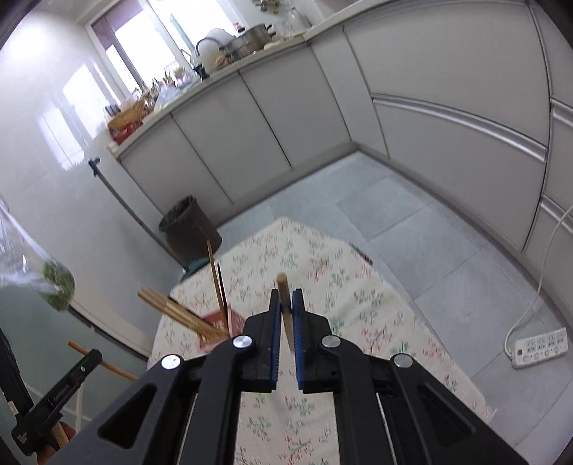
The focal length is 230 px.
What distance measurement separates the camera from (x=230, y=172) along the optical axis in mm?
1239

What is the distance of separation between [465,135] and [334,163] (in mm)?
940

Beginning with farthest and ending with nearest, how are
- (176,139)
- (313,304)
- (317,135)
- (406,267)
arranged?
1. (317,135)
2. (176,139)
3. (406,267)
4. (313,304)

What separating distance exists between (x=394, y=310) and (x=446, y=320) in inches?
12.30

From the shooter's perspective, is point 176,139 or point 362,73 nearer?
point 362,73

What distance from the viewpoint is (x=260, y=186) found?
1.333m

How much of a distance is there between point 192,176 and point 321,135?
2.518 ft

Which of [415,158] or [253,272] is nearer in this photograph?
[253,272]

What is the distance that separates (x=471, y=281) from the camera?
50.8cm

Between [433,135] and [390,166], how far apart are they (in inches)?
19.67

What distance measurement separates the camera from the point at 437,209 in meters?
0.754

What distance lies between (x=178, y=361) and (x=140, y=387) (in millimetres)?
17

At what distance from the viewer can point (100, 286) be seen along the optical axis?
0.595 meters

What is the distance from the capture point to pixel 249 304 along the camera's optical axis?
0.482 m

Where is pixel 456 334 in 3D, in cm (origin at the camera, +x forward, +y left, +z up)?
(43.7, -44.8, -26.2)

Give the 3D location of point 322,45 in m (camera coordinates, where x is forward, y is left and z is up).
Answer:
(0.821, -0.170, 0.896)

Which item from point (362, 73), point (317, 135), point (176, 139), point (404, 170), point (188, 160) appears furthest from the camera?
point (317, 135)

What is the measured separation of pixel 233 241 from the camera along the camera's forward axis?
1.231 m

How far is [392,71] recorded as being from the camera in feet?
1.851

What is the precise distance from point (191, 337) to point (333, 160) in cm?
122.6

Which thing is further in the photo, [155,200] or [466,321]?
[155,200]

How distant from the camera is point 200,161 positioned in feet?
3.801

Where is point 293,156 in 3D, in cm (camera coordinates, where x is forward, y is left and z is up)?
(127.6, -3.7, 43.9)
